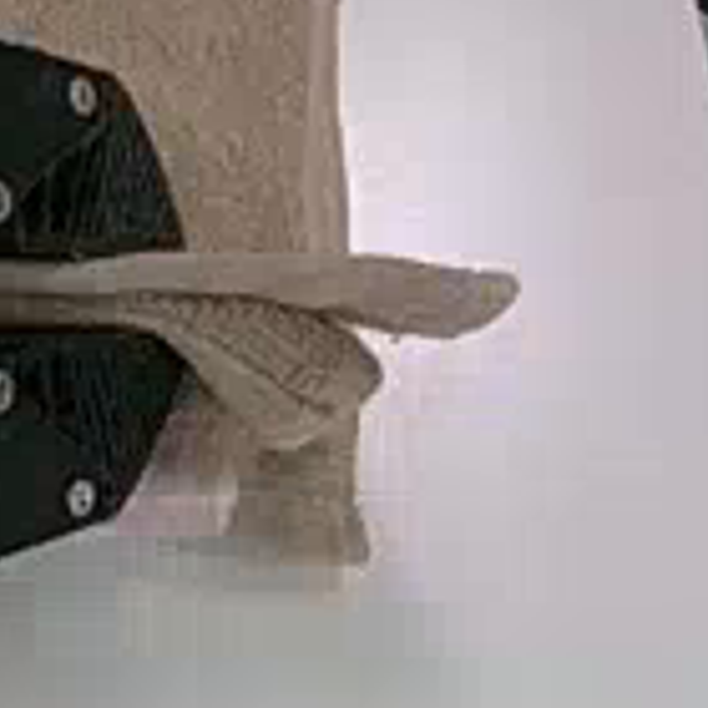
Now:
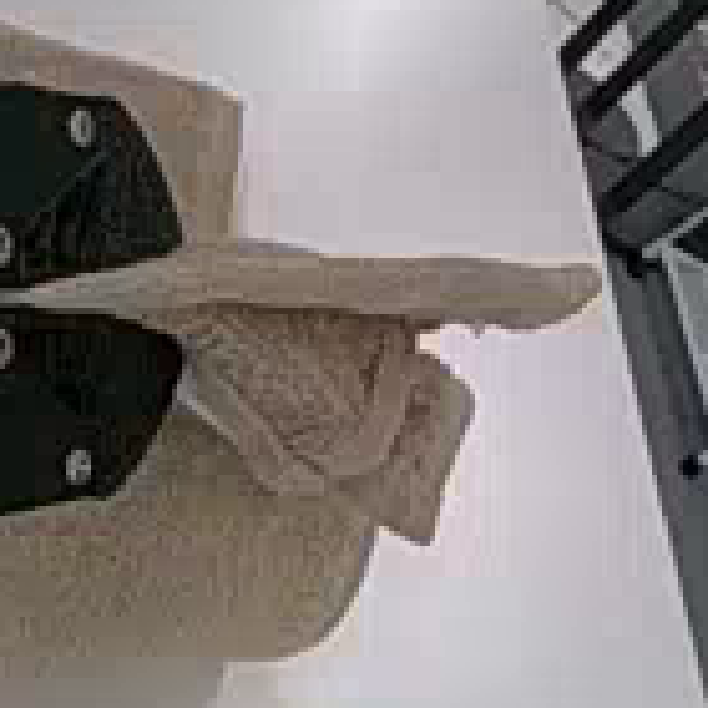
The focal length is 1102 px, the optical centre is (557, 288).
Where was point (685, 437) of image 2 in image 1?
hidden
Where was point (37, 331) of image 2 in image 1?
on the gripper
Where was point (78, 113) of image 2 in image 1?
on the gripper
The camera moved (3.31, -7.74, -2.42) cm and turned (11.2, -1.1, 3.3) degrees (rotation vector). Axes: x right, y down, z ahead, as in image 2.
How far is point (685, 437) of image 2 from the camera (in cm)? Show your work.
In image 1: hidden, so can't triangulate
Depth by eye ≈ 211.9 cm
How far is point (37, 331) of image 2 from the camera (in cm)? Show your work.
In image 1: it moves with the camera, so can't triangulate
Depth by eye ≈ 17.8 cm
